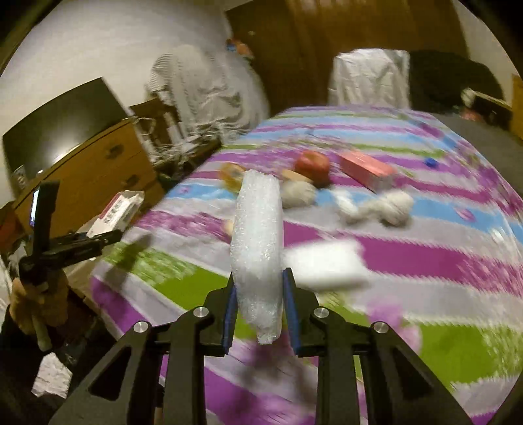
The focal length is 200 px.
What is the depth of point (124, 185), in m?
0.852
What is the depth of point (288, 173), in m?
0.343
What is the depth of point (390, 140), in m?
0.482
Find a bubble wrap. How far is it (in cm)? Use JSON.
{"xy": [258, 235], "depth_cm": 11.8}
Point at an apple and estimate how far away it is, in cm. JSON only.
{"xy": [312, 163], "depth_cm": 33.7}
